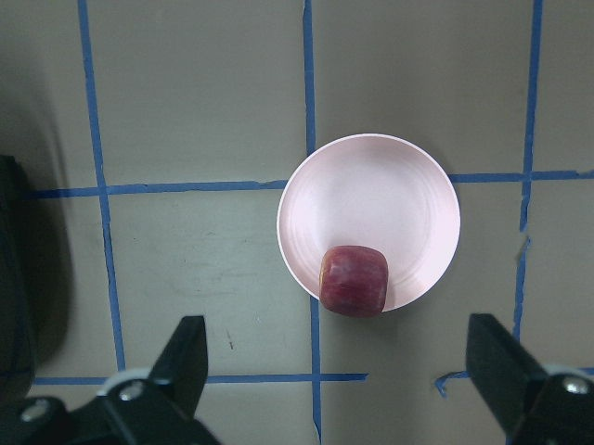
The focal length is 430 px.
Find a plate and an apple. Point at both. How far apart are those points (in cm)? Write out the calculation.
Plate: pixel (369, 190), depth ≈ 48.0 cm
Apple: pixel (354, 271), depth ≈ 42.9 cm
Difference across the image ≈ 8.6 cm
Depth difference = 48.0 - 42.9 = 5.1 cm
Distance = √(difference across the image² + depth difference²) = √(8.6² + 5.1²) = 10.0 cm
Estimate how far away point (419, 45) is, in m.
0.455
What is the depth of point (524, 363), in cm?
11.2
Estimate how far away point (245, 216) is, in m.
0.493
